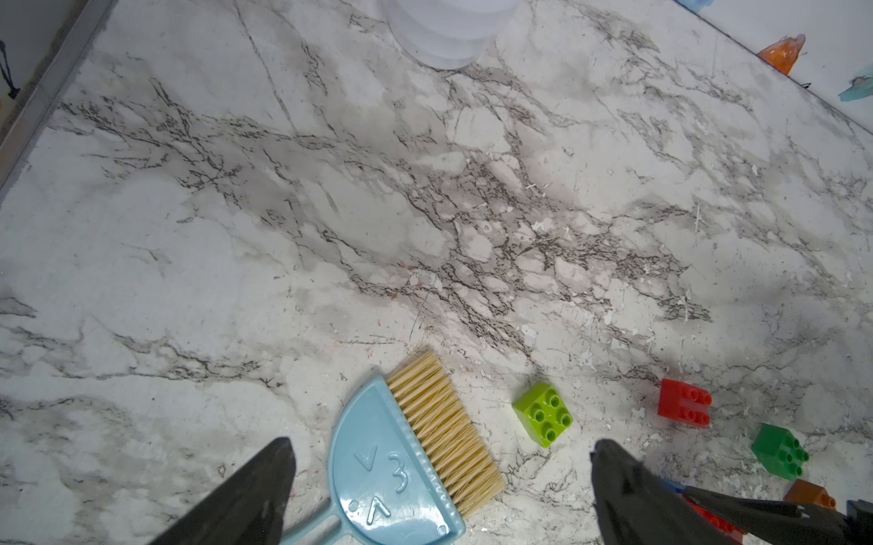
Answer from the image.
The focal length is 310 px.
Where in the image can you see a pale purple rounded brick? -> not found
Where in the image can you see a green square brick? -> <779, 451>
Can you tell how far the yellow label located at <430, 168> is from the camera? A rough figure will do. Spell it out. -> no yellow label in this image
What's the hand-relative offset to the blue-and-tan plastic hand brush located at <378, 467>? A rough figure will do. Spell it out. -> left: four centimetres / down: twelve centimetres / forward: seven centimetres
